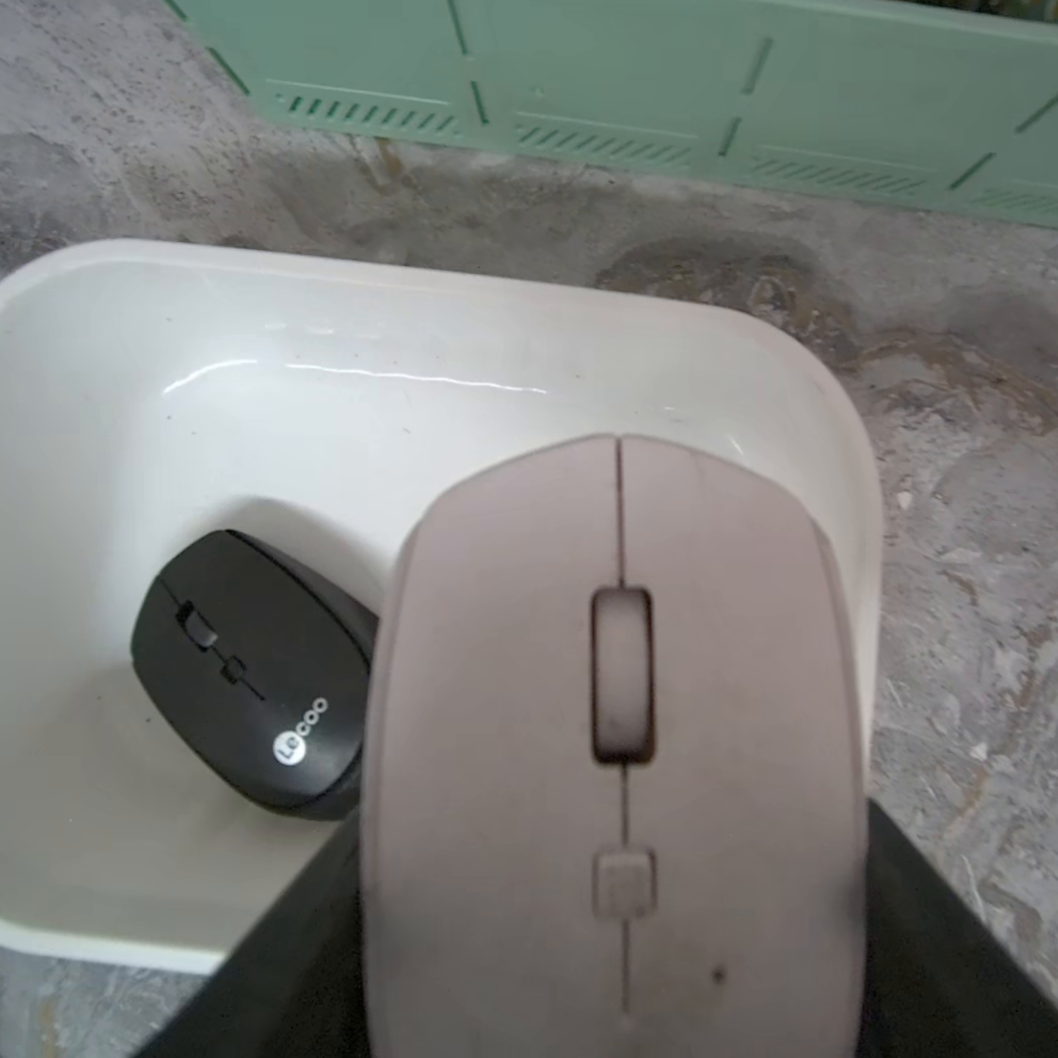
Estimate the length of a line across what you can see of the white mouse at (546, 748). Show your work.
Physical size ≈ 5.6 cm
Edges: (367, 748), (860, 748)
Apparent size = 860 − 367 = 493 px
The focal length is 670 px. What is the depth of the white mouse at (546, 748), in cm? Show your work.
Depth = focal length × physical size ÷ apparent size = 670 × 5.6 ÷ 493 = 7.6 cm
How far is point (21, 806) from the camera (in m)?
0.180
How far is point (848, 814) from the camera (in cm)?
7.7
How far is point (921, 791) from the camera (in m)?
0.238
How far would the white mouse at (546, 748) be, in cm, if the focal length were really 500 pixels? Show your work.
Depth = focal length × physical size ÷ apparent size = 500 × 5.6 ÷ 493 = 5.7 cm
